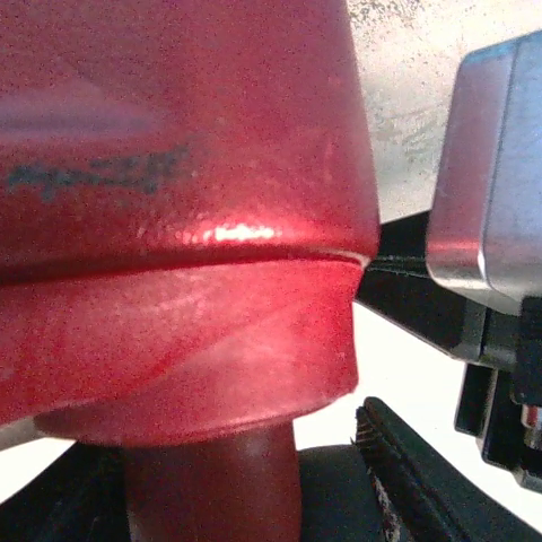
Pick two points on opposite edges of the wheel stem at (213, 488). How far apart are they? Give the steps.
True size ≈ 2.9 cm
Edges: (127, 497), (298, 480)
Apparent size = sqrt((298 - 127)^2 + (497 - 480)^2) = 172 px
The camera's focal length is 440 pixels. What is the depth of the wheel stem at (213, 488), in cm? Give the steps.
Depth = focal length * true size / apparent size = 440 * 2.9 / 172 = 7.4 cm
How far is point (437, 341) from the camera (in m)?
0.121
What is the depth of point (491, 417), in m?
0.130
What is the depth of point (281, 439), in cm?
7.5
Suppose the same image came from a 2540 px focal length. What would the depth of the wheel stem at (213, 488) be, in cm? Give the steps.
Depth = focal length * true size / apparent size = 2540 * 2.9 / 172 = 42.8 cm
